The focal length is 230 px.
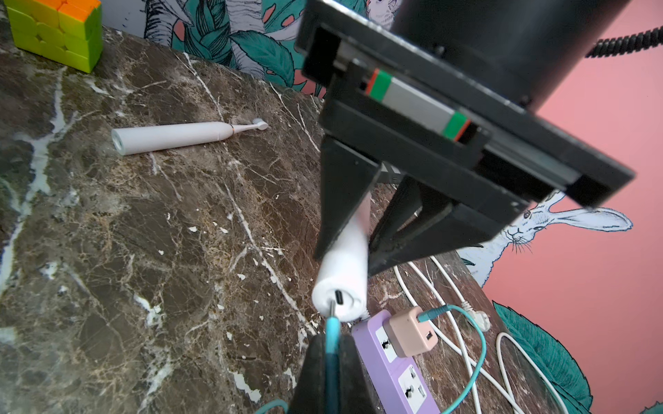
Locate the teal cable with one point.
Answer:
(482, 357)

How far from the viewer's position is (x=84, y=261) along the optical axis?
0.602 feet

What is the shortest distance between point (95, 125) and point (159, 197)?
9.9cm

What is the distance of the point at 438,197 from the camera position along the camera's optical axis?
0.284 ft

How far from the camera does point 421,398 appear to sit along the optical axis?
26.1 centimetres

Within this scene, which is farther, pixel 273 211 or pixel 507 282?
pixel 507 282

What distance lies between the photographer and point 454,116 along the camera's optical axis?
0.206 ft

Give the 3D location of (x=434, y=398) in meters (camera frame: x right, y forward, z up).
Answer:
(0.144, 0.312, -0.233)

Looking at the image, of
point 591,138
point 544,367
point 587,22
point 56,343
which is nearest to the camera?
point 587,22

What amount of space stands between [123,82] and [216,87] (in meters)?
0.130

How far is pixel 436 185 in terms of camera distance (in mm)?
72

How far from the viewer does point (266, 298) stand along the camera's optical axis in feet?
0.825

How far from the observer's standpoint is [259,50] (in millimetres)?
503

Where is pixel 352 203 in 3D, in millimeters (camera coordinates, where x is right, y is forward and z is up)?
(9, 88, 3)

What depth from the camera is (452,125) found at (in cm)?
6.4

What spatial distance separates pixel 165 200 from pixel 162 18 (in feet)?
1.123

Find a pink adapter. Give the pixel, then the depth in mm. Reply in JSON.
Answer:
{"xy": [410, 333], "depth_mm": 254}

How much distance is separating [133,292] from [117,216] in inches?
2.75

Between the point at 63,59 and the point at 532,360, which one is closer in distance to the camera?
the point at 63,59
